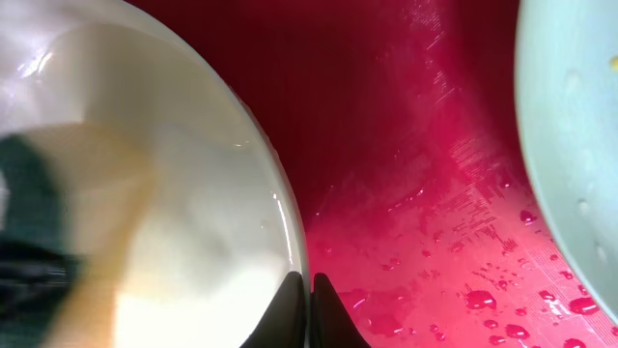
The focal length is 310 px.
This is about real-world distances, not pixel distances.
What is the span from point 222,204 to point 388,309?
0.072 m

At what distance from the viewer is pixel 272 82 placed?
101mm

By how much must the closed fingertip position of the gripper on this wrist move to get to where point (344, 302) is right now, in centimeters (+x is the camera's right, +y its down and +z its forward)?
(1.5, 1.5, 2.5)

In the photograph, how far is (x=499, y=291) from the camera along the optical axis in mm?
97

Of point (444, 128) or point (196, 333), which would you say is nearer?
point (444, 128)

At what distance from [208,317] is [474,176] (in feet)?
0.368

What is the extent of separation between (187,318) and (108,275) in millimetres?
38

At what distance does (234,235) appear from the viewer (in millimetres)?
114

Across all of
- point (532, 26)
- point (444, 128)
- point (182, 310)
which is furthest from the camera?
point (182, 310)

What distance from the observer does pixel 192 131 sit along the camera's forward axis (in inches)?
4.33

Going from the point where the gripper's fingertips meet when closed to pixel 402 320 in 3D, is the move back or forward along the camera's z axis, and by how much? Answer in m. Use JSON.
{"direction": "forward", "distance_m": 0.019}

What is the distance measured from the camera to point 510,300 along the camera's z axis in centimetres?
9.7

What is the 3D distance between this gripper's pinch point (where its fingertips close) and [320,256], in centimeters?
2.3

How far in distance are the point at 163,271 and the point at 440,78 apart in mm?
123

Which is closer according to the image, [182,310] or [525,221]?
[525,221]

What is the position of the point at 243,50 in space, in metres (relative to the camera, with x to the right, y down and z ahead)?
(-0.020, -0.040, 0.101)

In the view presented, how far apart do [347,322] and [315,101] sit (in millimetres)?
64

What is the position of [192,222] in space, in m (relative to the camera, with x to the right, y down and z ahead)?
(-0.043, 0.019, 0.119)

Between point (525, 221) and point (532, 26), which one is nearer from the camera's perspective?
point (532, 26)

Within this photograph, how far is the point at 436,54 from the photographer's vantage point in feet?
0.271

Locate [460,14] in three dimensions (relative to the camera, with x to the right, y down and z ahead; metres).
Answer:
(0.039, -0.040, 0.078)

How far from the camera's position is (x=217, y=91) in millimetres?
104

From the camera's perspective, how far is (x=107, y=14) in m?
0.107

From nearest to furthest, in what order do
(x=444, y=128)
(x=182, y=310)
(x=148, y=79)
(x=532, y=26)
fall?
(x=532, y=26) < (x=444, y=128) < (x=148, y=79) < (x=182, y=310)

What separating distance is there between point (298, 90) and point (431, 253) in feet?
0.222

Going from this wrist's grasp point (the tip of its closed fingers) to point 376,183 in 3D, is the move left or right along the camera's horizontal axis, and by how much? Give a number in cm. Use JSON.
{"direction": "right", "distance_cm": 2.2}

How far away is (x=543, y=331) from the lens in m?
0.096
